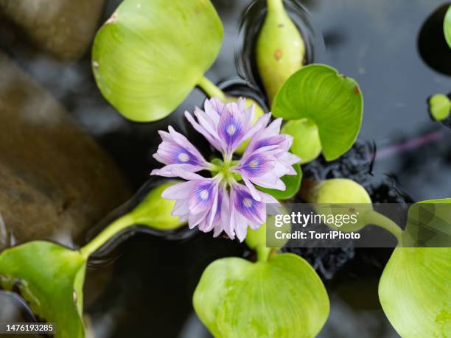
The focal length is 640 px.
4 cm of clearance, enough for the water hyacinth flower? Yes or no?
no
I need the width of the purple petal at (177, 150). [centimetres]
2.0 cm
What's the camera depth reading for the glossy green leaf at (323, 106)? [centimetres]
48.7 cm
